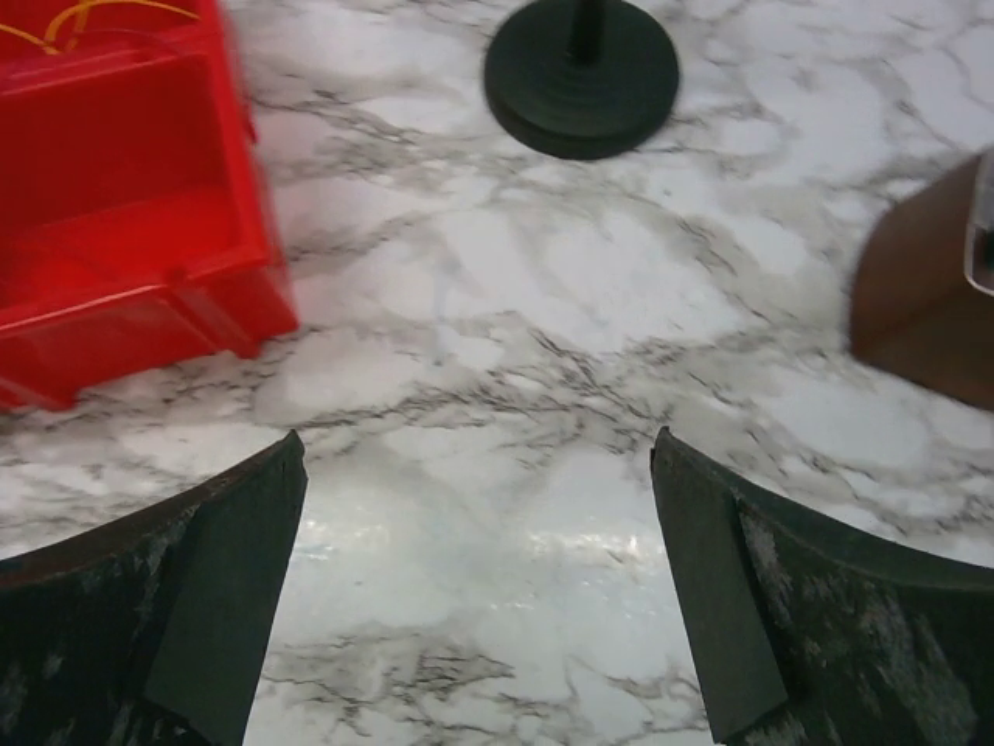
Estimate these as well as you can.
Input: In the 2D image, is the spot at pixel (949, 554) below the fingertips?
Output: yes
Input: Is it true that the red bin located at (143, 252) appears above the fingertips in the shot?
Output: yes
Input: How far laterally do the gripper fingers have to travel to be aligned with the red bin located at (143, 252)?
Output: left 7.0 inches
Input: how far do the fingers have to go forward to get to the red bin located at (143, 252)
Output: 6.8 inches
